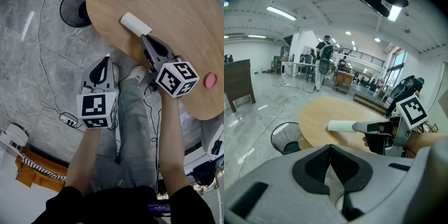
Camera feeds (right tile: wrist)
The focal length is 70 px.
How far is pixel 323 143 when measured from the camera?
203 mm

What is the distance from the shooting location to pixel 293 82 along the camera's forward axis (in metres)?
2.043

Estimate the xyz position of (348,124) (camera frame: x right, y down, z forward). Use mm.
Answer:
(41, 38, 209)

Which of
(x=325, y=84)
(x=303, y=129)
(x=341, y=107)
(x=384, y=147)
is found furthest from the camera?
(x=325, y=84)

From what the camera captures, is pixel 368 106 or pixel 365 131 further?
pixel 368 106

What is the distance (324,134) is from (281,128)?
15.44 inches

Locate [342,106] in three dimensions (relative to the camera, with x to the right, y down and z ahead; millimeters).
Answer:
(46, -42, 474)

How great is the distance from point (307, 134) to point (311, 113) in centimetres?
12.1

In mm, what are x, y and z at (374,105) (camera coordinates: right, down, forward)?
(1351, -222, 2209)

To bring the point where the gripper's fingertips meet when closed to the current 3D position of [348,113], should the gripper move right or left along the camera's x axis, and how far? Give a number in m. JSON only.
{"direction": "right", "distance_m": 0.087}

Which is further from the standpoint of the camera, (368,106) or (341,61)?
(341,61)

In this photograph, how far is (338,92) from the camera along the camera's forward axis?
8.213 feet

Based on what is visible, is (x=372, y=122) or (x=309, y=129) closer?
(x=372, y=122)

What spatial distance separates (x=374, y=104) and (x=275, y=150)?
9.136 feet

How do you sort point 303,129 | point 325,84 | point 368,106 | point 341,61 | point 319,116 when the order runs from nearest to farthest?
1. point 303,129
2. point 319,116
3. point 368,106
4. point 325,84
5. point 341,61

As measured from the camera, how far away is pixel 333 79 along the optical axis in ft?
9.345

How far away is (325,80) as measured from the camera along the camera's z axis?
2822mm

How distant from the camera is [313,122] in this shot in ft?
0.860

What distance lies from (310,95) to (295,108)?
2.227 feet

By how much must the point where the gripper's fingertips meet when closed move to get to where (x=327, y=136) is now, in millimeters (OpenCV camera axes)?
(-24, 36, 119)

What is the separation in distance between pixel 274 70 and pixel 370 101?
601.6 centimetres

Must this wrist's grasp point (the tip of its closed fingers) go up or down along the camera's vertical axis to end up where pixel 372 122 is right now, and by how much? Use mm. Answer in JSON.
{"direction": "up", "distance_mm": 28}

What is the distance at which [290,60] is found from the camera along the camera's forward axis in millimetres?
2762

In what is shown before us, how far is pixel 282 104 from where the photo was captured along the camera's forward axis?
918mm

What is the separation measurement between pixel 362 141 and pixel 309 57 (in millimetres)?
4136

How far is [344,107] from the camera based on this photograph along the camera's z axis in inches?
18.08

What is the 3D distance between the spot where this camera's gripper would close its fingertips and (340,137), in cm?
14.3
